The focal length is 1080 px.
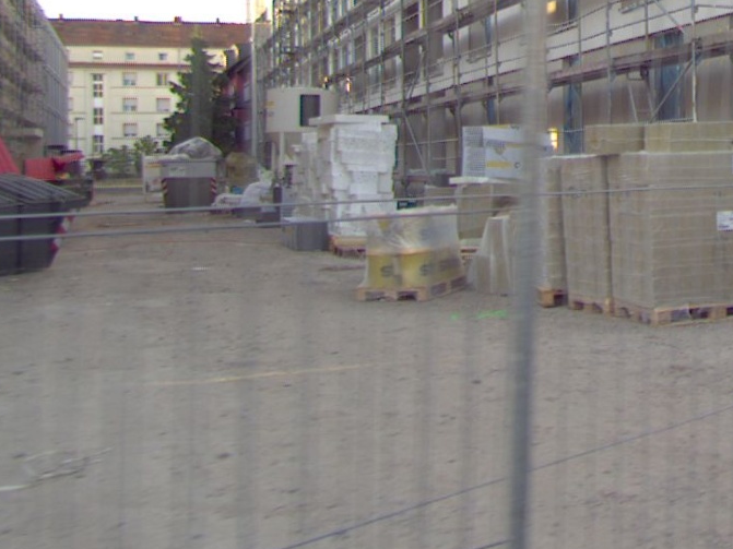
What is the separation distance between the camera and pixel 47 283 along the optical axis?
14907 millimetres

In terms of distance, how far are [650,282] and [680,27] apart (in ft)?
32.8

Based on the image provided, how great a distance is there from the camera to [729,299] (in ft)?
28.3

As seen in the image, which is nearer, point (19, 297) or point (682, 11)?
point (19, 297)

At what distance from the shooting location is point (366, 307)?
1079cm

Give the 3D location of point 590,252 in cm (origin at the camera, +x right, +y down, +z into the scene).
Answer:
(198, -16, 952)

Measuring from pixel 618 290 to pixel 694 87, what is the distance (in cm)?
863

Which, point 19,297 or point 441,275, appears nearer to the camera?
point 441,275

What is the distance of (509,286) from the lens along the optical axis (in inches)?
457

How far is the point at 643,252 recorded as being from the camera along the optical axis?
861cm

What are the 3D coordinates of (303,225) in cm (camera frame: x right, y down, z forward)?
(-92, -76, 1770)

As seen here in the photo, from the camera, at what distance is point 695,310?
8.94 m

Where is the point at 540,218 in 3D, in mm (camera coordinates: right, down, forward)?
(1746, -526, 10901)

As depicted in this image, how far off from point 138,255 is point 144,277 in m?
3.10

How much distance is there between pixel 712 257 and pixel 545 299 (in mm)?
2159

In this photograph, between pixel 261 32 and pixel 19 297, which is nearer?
pixel 19 297

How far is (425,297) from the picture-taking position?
11538 millimetres

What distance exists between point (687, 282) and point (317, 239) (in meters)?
9.86

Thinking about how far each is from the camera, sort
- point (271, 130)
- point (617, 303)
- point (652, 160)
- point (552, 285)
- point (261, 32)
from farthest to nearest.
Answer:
point (261, 32) → point (271, 130) → point (552, 285) → point (617, 303) → point (652, 160)

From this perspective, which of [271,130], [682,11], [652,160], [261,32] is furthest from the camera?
[261,32]

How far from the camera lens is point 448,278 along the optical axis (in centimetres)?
1200

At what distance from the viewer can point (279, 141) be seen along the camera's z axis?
2818 cm

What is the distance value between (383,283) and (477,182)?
3382mm
